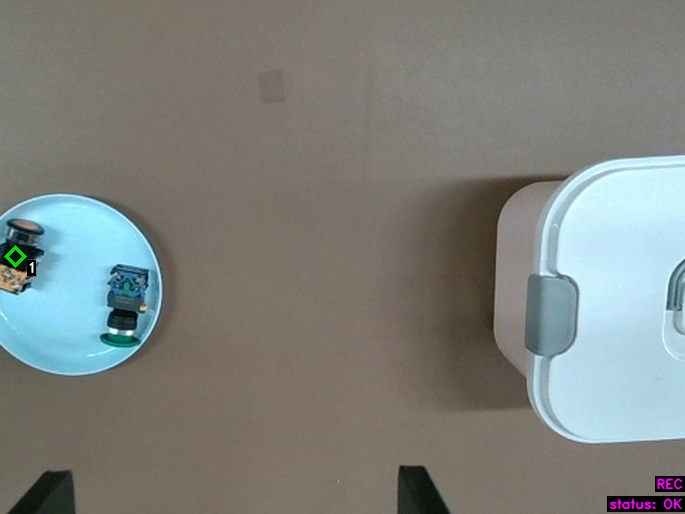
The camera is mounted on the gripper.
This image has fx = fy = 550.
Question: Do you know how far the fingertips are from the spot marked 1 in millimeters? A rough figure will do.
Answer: 435 mm

